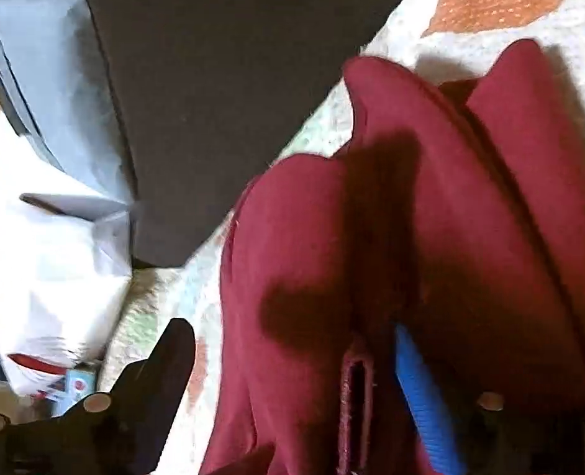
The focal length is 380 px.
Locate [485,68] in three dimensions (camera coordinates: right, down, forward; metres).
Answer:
(0.087, -0.075, 0.145)

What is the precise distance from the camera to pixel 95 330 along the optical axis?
2.192ft

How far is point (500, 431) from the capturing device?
0.064 meters

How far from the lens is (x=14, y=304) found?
60.0cm

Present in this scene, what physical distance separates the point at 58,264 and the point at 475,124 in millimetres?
715

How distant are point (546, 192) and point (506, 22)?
91 mm

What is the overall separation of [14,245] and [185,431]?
1.732 ft

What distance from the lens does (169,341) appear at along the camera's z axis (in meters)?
0.096

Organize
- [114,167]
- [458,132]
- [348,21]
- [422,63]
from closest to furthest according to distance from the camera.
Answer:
[458,132], [422,63], [348,21], [114,167]

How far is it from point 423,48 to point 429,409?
195mm

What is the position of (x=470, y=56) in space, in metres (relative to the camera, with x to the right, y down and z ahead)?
(0.086, -0.087, 0.156)

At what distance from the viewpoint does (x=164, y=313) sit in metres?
0.627

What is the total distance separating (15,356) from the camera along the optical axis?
606mm

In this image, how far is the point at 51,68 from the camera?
333 millimetres

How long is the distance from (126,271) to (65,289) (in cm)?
13.0

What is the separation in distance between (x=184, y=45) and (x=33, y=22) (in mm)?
183

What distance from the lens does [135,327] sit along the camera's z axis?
2.246 feet

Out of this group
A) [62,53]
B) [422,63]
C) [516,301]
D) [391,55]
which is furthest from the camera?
[62,53]

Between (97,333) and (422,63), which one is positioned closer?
(422,63)

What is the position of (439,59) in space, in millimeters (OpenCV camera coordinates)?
(79, -94, 178)

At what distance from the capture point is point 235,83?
1.076 ft

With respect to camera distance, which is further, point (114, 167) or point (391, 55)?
point (114, 167)

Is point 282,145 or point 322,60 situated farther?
point 282,145
